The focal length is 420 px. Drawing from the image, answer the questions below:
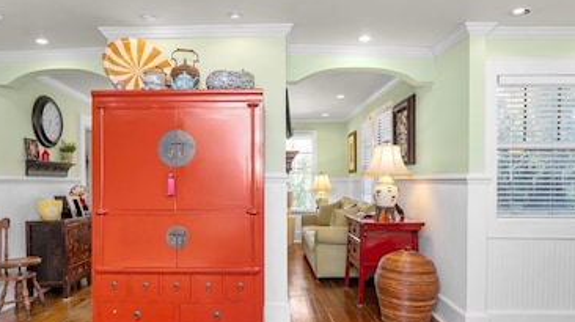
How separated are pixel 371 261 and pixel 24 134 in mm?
3721

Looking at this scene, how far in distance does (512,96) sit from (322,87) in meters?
2.50

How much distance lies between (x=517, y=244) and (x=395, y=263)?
0.94 m

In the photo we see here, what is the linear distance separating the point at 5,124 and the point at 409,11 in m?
3.71

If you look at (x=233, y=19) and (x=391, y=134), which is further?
(x=391, y=134)

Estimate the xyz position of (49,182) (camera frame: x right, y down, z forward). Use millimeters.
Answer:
(-2749, 256, 4591)

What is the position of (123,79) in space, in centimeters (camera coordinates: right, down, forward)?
(-117, -57, 291)

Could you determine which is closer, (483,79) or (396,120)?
(483,79)

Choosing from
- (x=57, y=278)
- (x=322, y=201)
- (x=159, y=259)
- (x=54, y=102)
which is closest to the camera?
(x=159, y=259)

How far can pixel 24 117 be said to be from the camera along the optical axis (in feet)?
13.6

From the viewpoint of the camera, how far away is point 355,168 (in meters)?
7.31

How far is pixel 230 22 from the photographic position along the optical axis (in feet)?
10.4

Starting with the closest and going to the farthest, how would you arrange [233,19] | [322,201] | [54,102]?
[233,19]
[54,102]
[322,201]

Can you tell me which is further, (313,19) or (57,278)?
(57,278)

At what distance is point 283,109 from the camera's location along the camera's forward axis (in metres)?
3.32

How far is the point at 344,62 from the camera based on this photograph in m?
3.82

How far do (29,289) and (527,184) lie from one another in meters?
4.68

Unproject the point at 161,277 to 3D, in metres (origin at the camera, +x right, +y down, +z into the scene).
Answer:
(-0.83, 0.76, 2.62)

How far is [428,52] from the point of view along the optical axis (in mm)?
3927

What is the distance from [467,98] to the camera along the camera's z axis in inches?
133

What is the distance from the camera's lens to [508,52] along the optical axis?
11.5ft

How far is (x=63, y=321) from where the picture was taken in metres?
3.37

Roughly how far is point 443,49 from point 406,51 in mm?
311
